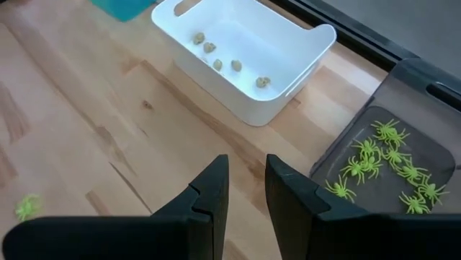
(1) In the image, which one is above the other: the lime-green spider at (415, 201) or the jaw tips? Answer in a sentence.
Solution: In the image, the jaw tips are above the lime-green spider at (415, 201).
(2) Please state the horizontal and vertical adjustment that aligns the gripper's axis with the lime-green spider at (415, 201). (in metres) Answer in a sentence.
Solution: Aligning the claw with the lime-green spider at (415, 201) in the gripper's own frame takes 0.193m to the right and 0.108m down.
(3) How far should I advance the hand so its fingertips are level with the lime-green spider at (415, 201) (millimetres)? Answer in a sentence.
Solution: In the pointing direction, the distance still to close between the jaws and the lime-green spider at (415, 201) is 114mm.
